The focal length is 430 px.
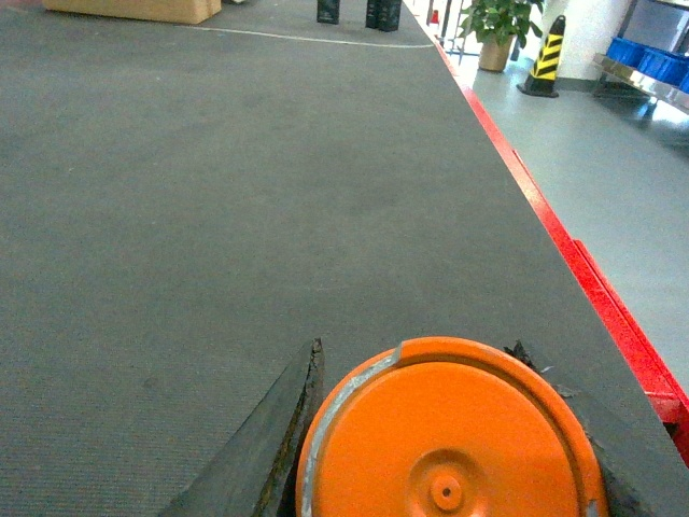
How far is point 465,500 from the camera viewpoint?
0.061 metres

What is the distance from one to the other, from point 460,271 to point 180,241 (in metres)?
0.298

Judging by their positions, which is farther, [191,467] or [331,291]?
[331,291]

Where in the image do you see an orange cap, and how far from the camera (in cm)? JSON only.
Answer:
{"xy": [447, 436], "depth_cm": 6.4}

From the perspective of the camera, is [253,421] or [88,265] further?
[88,265]

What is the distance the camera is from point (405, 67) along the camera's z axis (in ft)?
3.644

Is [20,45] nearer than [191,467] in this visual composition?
No

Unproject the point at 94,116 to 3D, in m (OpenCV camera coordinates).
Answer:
(-0.421, -0.247, 0.707)

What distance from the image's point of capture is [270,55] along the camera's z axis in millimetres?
1102

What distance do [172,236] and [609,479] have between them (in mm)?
468

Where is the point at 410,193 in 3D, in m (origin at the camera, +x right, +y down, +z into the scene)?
(0.082, -0.101, 0.590)

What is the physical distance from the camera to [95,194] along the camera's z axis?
52.0 cm

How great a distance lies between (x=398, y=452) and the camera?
64 millimetres

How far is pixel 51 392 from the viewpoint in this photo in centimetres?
30.5

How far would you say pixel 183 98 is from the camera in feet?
2.655

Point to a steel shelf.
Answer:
[635, 79]

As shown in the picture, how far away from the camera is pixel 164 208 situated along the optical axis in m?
0.508

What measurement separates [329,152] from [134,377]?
0.457m

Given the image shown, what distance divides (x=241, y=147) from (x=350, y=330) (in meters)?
0.406
